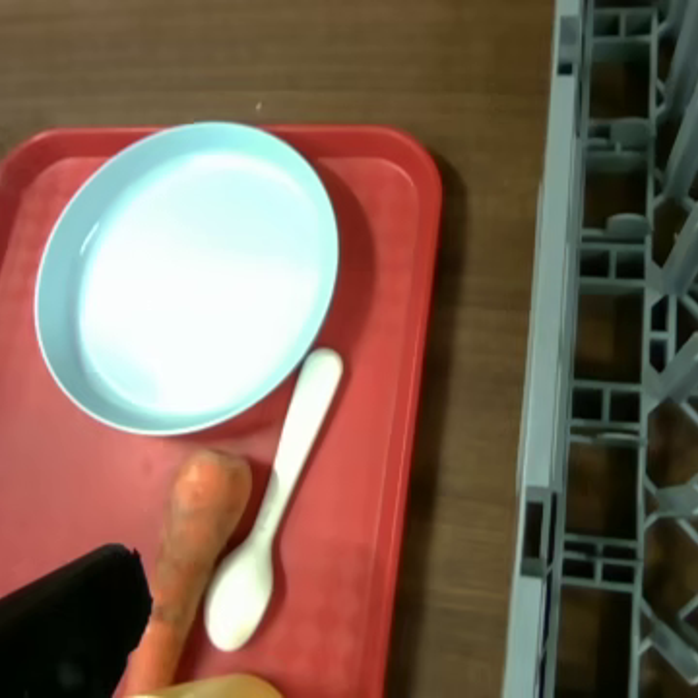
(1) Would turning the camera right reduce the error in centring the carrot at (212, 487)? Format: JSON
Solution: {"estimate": "no"}
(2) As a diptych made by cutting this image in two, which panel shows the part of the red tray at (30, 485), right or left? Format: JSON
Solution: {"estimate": "left"}
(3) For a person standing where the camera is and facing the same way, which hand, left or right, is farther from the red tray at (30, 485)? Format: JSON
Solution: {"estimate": "right"}
